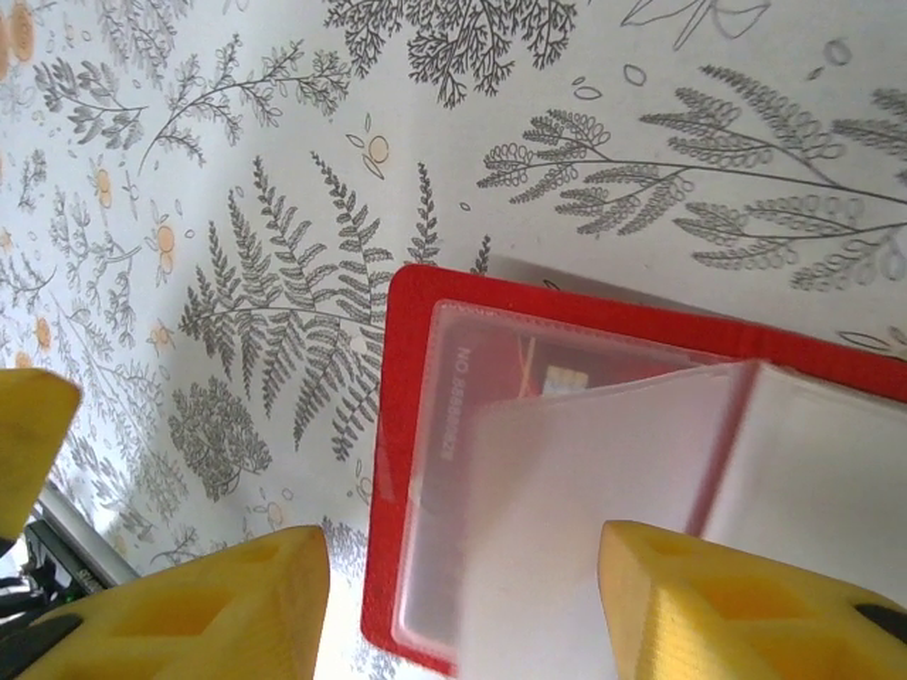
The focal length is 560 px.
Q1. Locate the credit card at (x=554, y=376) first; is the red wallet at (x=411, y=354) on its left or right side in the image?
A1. left

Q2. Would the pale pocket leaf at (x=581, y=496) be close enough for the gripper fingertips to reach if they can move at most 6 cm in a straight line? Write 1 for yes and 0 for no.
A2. 1

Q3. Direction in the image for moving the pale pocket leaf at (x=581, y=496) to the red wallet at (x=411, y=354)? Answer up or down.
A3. up

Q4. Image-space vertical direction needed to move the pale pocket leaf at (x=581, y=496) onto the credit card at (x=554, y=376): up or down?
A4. up

